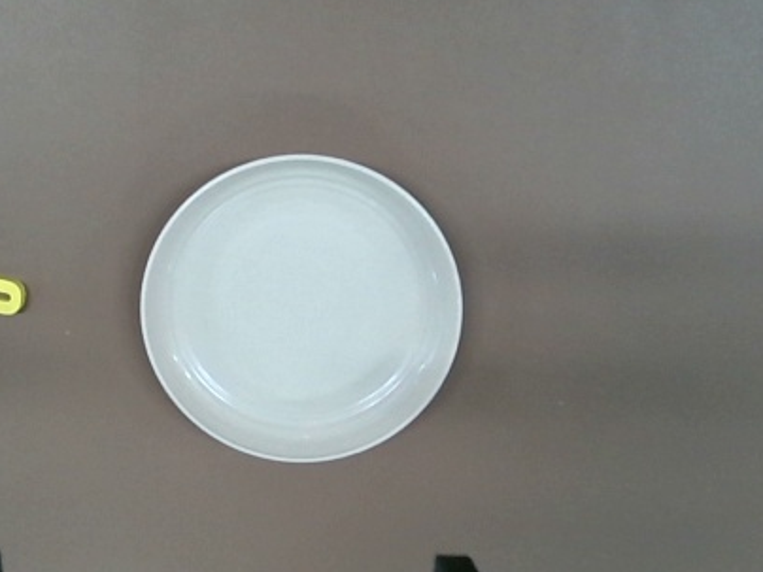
> Is the breadth of the plate smaller than 10 centimetres?
No
> please estimate depth for the plate
46.8 centimetres
